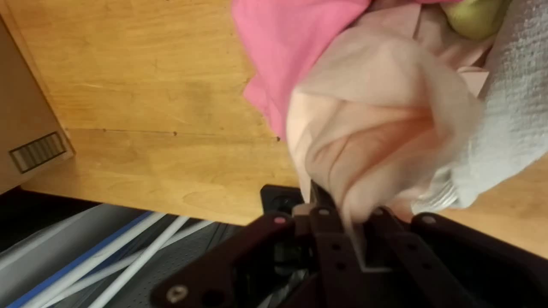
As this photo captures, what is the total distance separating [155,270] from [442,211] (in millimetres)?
1089

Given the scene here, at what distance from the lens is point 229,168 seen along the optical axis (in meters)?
0.433

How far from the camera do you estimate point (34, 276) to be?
1.096m

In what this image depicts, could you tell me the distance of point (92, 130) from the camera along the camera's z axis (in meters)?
0.499

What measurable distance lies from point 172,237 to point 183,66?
1031mm

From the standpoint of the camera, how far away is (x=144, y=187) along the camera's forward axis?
1.725 feet

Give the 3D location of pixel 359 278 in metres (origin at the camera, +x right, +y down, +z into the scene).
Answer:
(0.022, 0.033, 0.083)

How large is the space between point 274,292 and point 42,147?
53.4 cm

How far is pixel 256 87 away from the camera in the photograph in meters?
0.344

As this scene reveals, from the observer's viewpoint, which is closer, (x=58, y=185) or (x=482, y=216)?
(x=482, y=216)

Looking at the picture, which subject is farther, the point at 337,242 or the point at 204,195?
the point at 204,195

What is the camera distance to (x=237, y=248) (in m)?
0.103

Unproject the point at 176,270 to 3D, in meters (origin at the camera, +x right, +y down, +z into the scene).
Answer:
(-0.354, 0.409, 1.120)

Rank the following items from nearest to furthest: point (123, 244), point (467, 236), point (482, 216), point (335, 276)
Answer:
point (335, 276) → point (467, 236) → point (482, 216) → point (123, 244)

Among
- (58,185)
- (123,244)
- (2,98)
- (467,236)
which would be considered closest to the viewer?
(467,236)

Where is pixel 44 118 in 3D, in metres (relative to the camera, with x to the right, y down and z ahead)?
(-0.366, -0.060, 0.498)

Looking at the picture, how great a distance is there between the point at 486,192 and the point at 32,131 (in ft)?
2.010

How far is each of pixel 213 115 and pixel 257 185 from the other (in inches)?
4.30

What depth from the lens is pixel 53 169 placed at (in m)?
0.596

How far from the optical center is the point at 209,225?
50.71 inches

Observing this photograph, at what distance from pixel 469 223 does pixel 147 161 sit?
0.440 m

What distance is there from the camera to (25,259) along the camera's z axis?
1.010 m
